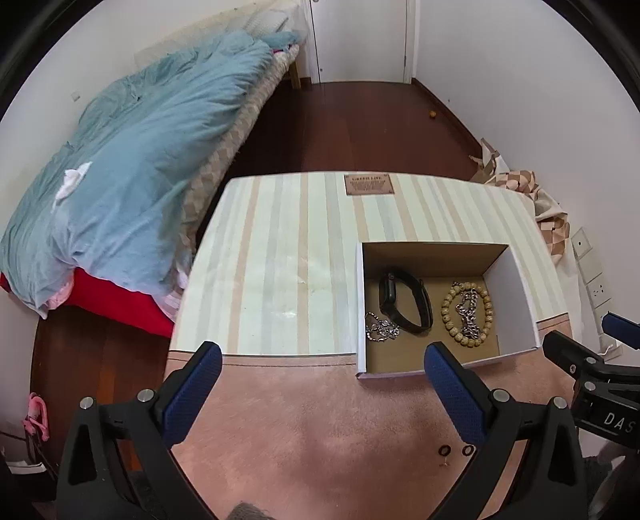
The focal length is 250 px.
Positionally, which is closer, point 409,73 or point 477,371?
point 477,371

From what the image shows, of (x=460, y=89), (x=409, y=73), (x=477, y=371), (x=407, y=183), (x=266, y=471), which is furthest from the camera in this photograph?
(x=409, y=73)

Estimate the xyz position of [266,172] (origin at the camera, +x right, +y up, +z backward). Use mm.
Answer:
(-267, 476, -1097)

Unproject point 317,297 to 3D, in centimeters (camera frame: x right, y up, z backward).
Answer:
(-0.6, -3.0, -28.1)

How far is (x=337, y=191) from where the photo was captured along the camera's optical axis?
36.2cm

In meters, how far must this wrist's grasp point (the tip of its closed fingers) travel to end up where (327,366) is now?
0.128

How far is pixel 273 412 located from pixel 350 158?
1140 millimetres

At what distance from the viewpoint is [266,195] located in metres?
0.372

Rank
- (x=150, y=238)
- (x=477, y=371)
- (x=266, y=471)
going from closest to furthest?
(x=266, y=471) → (x=477, y=371) → (x=150, y=238)

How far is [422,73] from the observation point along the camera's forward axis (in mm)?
1455

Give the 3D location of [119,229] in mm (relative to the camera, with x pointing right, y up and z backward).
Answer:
(-281, 58, -251)

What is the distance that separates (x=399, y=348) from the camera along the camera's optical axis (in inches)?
9.55

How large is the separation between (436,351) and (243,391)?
0.704 feet

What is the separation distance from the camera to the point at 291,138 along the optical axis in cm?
124.5

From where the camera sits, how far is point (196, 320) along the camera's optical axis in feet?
0.907

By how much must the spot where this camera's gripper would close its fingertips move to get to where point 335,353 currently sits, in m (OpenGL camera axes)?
(0.014, -0.052, -0.117)

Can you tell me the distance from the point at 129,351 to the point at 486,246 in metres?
1.098

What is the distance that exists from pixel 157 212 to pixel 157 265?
77 millimetres

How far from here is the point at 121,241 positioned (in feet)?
0.842

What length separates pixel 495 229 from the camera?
30.8cm

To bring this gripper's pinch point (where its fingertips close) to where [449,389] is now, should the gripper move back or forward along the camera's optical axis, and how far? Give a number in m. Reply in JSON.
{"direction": "back", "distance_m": 0.052}

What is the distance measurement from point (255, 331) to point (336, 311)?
0.308 feet

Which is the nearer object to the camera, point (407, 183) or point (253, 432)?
point (253, 432)

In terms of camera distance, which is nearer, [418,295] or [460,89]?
[418,295]

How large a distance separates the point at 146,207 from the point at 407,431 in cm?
42.8

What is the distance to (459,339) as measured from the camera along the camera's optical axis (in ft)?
0.761

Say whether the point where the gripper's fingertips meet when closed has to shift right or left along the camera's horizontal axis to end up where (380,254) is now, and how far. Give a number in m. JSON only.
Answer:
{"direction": "right", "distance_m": 0.059}
